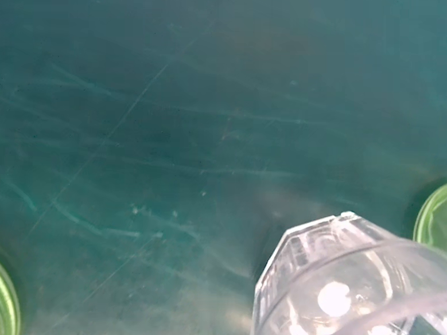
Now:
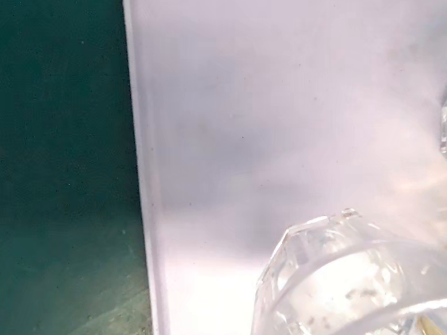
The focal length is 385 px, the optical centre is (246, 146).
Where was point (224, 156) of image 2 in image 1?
out of view
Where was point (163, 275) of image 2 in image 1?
out of view
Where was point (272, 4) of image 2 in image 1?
out of view
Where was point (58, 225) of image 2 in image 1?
out of view
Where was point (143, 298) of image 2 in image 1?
out of view
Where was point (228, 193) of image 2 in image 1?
out of view
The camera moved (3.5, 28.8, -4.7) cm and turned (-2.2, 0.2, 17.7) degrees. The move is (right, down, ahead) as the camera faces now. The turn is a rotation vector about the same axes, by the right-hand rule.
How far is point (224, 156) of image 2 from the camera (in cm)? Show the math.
In image 1: out of view, so can't triangulate
Estimated depth: about 21.0 cm
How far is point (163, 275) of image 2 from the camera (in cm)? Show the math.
In image 1: out of view, so can't triangulate
Estimated depth: about 20.3 cm
